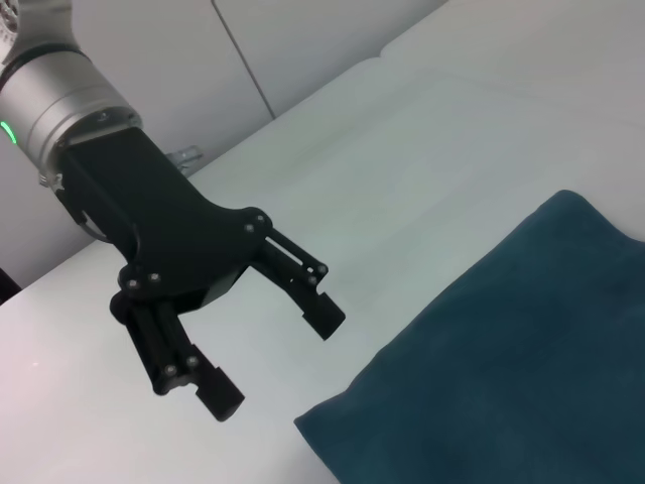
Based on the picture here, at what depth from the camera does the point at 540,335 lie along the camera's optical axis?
379mm

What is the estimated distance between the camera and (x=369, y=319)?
45.3 cm

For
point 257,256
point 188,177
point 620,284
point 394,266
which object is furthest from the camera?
point 188,177

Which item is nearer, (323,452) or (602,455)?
(602,455)

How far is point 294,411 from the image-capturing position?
418mm

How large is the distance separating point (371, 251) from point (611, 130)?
0.704ft

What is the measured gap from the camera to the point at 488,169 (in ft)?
1.724

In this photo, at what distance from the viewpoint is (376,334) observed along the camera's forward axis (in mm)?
438

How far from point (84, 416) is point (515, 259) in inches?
14.55

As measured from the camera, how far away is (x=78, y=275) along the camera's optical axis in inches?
28.12

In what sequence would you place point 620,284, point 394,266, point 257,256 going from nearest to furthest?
point 257,256 < point 620,284 < point 394,266

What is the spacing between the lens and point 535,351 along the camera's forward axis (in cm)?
37.2

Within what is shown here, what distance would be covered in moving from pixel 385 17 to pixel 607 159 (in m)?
0.455

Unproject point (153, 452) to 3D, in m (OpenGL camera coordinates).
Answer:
(-0.127, -0.151, -0.448)

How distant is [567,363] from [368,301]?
156 millimetres

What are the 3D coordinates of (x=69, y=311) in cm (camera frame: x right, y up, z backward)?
(-27.9, -7.2, -66.2)

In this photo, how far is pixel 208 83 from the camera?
77.7cm

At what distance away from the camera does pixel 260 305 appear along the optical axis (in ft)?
1.715

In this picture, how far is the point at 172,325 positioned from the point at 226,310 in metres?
0.279

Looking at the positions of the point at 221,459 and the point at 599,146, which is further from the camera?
the point at 599,146

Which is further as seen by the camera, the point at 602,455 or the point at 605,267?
the point at 605,267

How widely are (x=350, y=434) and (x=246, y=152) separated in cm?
46.6

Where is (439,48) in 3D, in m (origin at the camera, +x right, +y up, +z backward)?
(0.135, 0.237, -0.745)
